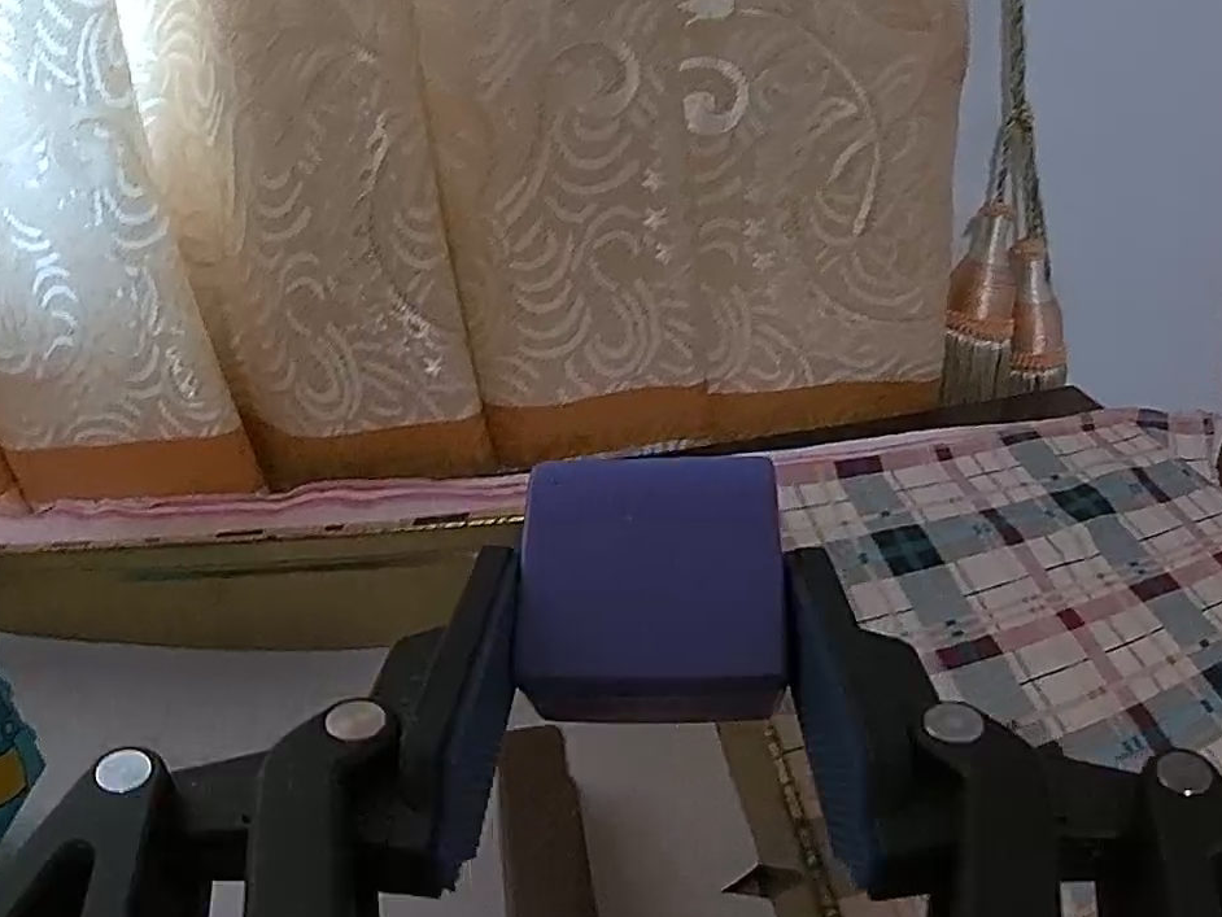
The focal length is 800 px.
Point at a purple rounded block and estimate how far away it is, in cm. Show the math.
Pixel: (649, 592)
Endpoints: (520, 589), (785, 589)
Size in pixels = 785 − 520 = 265 px
Real size ≈ 3.8 cm
Distance from the camera = focal length × real size / size in pixels = 800 × 3.8 / 265 = 11.5 cm
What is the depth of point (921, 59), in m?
0.286
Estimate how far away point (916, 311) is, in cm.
34.3
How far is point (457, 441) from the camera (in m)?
0.330
